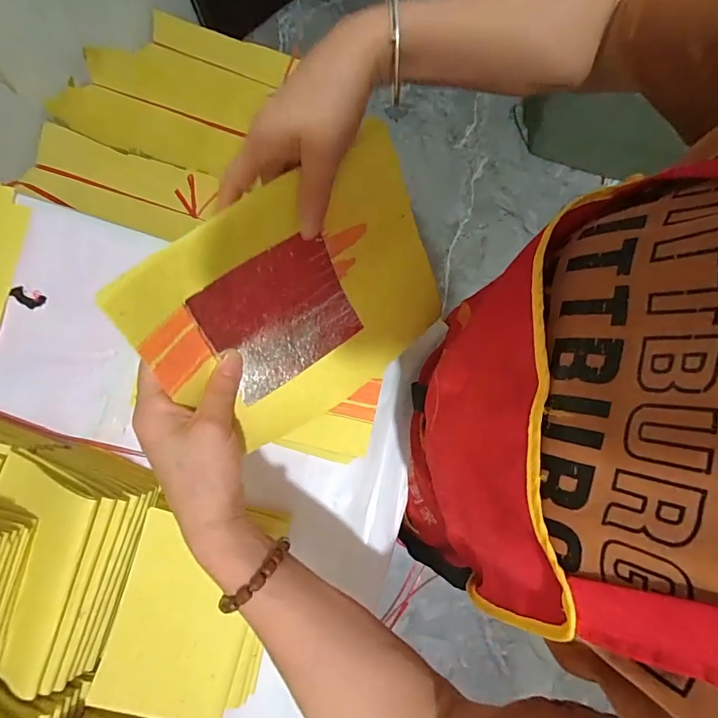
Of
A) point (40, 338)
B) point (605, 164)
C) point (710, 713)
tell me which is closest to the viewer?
point (710, 713)

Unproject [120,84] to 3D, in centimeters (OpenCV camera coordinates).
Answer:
(-56.6, -65.2, 106.7)

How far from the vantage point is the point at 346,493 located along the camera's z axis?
1.499ft

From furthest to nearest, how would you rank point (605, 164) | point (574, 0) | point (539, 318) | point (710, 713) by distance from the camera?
point (605, 164) → point (574, 0) → point (539, 318) → point (710, 713)

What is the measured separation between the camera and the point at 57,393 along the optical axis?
0.48 metres

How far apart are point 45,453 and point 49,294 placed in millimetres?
184

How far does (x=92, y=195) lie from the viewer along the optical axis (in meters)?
1.02

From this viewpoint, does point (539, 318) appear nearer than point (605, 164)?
Yes

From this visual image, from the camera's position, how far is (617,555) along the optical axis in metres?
0.17

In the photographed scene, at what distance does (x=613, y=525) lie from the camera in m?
0.17

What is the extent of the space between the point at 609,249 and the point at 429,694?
26.0cm

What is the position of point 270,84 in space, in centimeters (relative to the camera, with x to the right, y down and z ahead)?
(-25.1, -77.6, 127.4)

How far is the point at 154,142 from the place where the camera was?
1.04 meters

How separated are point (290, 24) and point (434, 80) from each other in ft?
5.62

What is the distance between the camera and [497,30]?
28.2 cm

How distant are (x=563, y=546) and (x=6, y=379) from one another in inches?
21.45

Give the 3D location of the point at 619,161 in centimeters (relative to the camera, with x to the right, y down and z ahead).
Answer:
(84.0, -63.7, 145.4)

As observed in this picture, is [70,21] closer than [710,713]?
No

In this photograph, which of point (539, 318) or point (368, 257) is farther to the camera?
point (368, 257)

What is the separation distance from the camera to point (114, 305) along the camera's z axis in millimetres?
231

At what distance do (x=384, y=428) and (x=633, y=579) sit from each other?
314 mm

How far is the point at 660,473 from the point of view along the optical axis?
16.7cm

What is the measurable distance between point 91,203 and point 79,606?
3.077ft
